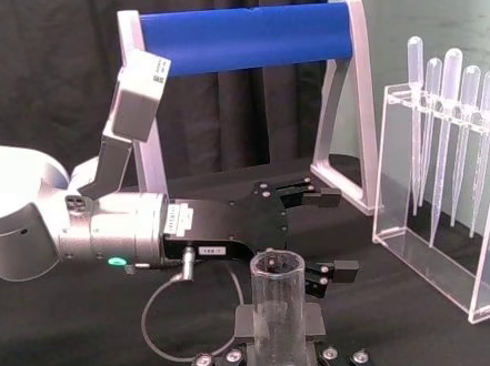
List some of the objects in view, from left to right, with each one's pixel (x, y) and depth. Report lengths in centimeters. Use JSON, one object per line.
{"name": "clear plastic pipette", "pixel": [415, 44], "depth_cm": 42.6}
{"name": "clear plastic pipette", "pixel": [433, 70], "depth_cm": 41.9}
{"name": "clear plastic pipette", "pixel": [452, 62], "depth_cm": 39.3}
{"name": "clear plastic pipette", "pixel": [471, 73], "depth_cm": 37.7}

